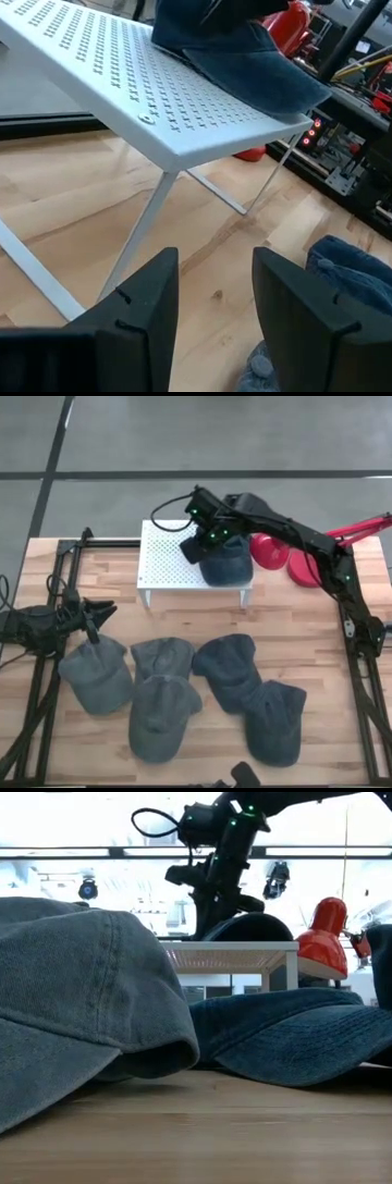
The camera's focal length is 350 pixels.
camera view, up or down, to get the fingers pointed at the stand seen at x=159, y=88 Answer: Up
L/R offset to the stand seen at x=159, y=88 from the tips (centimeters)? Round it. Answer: 3 centimeters left
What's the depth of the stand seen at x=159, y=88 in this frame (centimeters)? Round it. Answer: Approximately 23 centimeters
